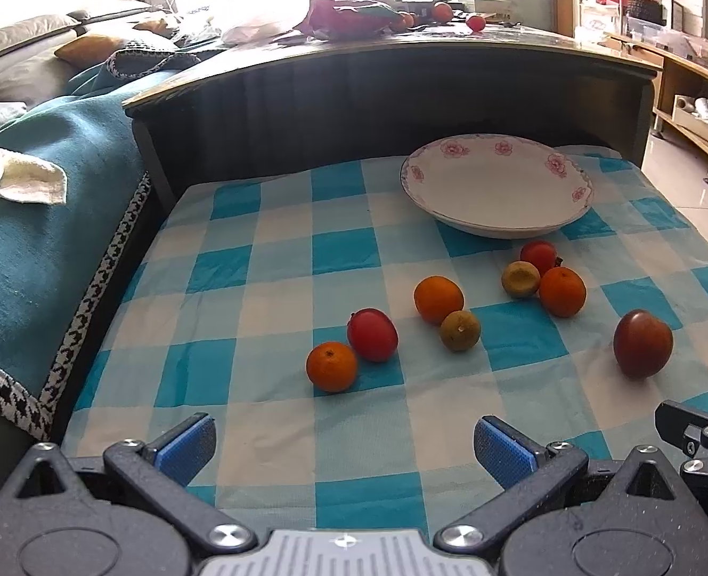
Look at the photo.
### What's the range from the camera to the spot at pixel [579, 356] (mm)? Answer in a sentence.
In camera coordinates, the spot at pixel [579, 356] has a depth of 220 mm.

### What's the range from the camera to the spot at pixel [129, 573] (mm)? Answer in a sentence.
In camera coordinates, the spot at pixel [129, 573] has a depth of 41 mm.

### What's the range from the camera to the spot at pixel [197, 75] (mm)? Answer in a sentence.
In camera coordinates, the spot at pixel [197, 75] has a depth of 374 mm.

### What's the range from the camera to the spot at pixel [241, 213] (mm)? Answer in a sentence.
In camera coordinates, the spot at pixel [241, 213] has a depth of 390 mm.

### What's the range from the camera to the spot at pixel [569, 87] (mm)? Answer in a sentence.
In camera coordinates, the spot at pixel [569, 87] has a depth of 359 mm.

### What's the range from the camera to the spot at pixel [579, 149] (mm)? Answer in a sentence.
In camera coordinates, the spot at pixel [579, 149] has a depth of 405 mm.

